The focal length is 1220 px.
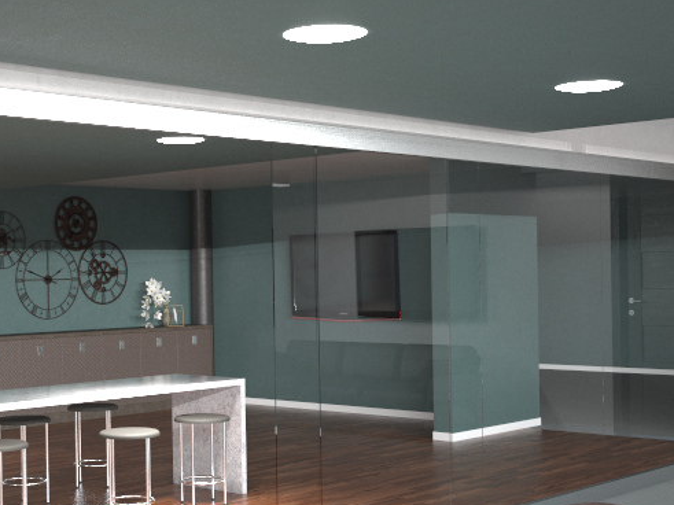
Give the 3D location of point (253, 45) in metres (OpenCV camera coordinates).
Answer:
(-0.26, -0.64, 3.76)

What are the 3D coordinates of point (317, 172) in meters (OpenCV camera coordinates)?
(-0.09, -0.35, 5.29)

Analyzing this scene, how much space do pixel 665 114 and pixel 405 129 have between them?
3.96 ft

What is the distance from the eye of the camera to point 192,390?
7.59 metres

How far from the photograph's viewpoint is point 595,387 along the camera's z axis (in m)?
7.17

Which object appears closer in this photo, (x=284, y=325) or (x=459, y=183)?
(x=284, y=325)

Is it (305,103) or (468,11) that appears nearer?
(468,11)

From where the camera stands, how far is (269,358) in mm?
12286

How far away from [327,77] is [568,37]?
945 mm

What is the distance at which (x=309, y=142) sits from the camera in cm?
522

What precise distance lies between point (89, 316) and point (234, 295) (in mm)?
1627

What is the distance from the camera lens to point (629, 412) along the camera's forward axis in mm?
7490

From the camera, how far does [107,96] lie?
14.0 feet

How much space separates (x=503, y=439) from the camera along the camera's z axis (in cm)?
640

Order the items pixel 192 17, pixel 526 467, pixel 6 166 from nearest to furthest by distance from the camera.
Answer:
pixel 192 17
pixel 526 467
pixel 6 166

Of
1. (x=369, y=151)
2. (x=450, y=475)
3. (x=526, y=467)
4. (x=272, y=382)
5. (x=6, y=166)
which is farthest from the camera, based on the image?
(x=272, y=382)

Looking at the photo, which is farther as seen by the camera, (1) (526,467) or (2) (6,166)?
(2) (6,166)

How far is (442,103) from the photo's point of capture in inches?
205

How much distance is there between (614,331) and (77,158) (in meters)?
3.31

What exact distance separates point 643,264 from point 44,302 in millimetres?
5852

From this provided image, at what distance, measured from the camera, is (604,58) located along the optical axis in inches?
166

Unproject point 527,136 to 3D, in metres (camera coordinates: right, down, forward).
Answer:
(0.98, -0.60, 6.47)

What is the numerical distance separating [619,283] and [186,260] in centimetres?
622
